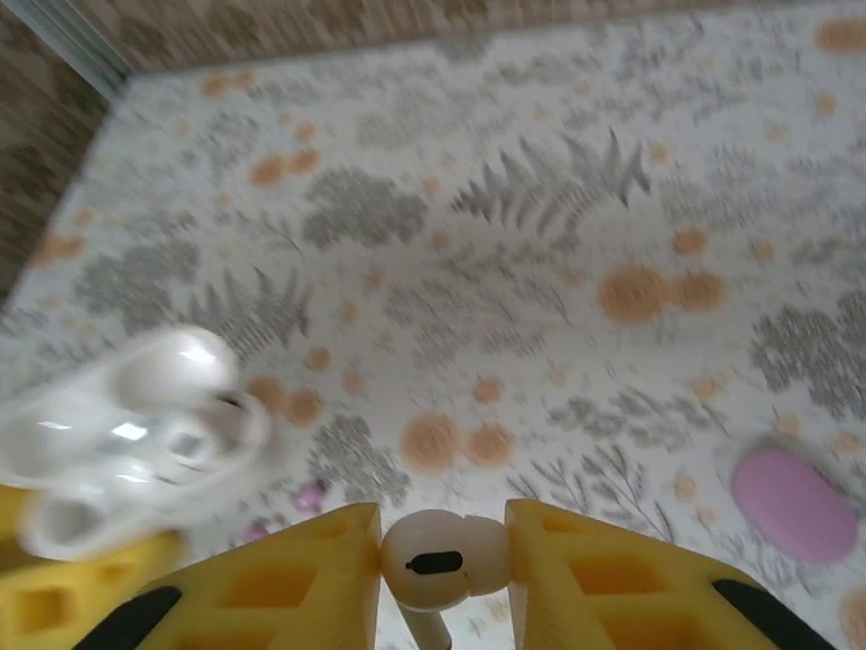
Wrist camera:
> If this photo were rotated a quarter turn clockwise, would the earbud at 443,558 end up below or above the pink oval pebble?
Above
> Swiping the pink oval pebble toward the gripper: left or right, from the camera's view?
Left
